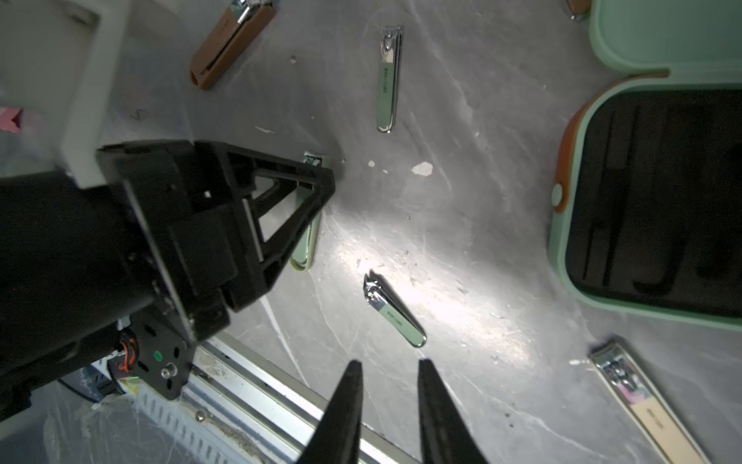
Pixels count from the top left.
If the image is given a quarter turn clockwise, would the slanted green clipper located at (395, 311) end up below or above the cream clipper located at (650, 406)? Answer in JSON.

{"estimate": "above"}

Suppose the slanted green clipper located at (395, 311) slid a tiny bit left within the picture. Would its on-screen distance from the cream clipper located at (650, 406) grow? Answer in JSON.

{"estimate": "yes"}

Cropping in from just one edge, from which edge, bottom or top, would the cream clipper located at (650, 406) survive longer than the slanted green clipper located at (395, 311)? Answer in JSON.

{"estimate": "top"}

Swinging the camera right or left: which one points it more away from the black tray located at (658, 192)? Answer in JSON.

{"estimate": "left"}

